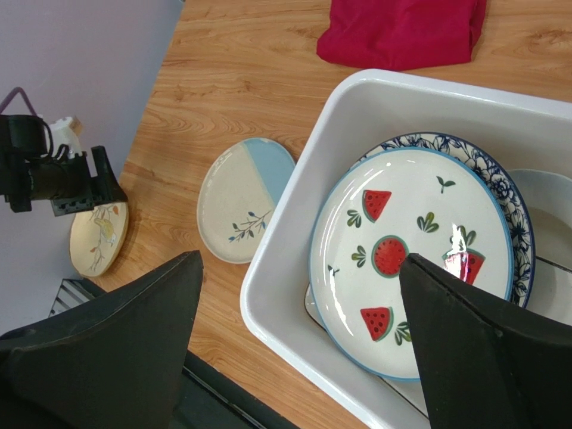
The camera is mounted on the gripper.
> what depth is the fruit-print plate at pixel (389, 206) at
Close to 361 mm.
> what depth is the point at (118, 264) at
Close to 792 mm.
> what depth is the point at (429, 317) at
Close to 111 mm.
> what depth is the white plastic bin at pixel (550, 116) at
Close to 269 mm.
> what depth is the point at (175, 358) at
Close to 120 mm.
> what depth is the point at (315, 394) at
Close to 498 mm.
